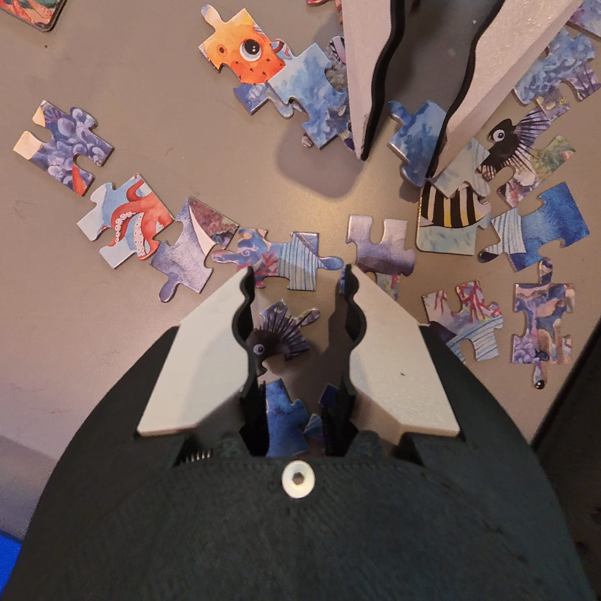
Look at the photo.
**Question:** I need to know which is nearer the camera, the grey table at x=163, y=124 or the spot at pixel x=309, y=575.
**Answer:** the spot at pixel x=309, y=575

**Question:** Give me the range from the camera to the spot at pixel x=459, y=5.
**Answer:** about 14.5 cm

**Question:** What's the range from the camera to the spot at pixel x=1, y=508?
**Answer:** about 16.5 cm

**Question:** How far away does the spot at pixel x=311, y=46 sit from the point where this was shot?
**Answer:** about 14.5 cm

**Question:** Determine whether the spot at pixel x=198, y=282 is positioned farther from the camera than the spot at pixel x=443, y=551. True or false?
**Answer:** true

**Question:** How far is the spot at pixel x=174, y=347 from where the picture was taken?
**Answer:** about 8.4 cm

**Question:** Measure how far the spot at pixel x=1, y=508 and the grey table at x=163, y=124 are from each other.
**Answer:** about 25.3 cm

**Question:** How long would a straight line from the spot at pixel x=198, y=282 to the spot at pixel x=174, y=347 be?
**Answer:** about 8.0 cm

